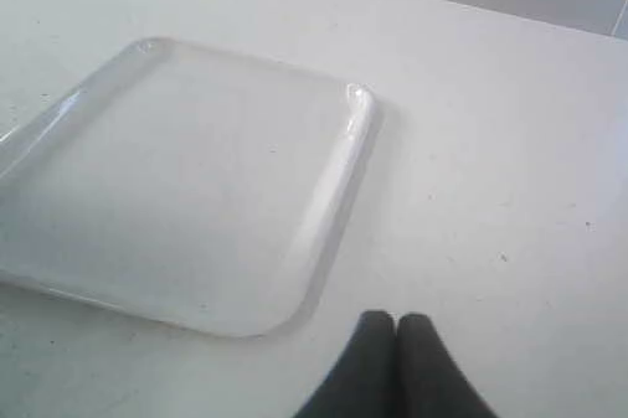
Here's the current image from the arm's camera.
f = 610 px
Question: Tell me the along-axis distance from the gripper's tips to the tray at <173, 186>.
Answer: About 250 mm.

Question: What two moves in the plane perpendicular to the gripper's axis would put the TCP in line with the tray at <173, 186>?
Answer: 131 mm left / 52 mm down.

